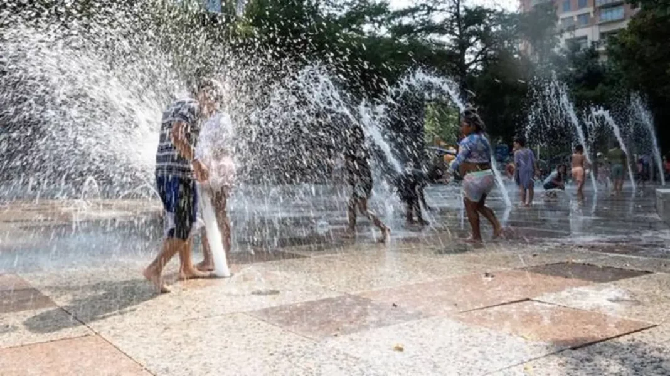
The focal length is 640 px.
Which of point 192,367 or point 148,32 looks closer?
point 192,367

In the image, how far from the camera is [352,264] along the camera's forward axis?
630 cm

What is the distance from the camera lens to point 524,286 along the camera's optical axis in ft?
16.9

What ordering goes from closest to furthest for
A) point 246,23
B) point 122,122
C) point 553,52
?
point 122,122 → point 246,23 → point 553,52

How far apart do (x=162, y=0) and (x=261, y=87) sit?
655 cm

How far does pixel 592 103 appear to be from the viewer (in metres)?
40.4

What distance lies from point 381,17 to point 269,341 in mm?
29232

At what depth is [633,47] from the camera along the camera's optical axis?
83.3ft

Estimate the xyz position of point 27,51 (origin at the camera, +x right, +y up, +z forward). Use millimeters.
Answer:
(-6592, 2929, 13672)

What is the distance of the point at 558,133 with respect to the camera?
45.7m

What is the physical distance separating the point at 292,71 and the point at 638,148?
80.8ft

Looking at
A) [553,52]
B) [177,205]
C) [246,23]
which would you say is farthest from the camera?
[553,52]

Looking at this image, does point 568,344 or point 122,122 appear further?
point 122,122

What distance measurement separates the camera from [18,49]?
45.2ft

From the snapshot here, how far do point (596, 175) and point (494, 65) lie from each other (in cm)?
849

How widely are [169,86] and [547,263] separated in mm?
12630

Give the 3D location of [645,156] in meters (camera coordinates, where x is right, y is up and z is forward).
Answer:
(15.85, 1.58, 32.47)

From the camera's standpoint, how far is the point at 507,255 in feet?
22.3

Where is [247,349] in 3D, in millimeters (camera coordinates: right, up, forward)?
(-482, -890, 3510)

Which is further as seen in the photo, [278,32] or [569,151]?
[569,151]

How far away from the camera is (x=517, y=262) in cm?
635

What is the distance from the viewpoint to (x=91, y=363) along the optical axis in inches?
129

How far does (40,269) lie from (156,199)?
9.71 metres
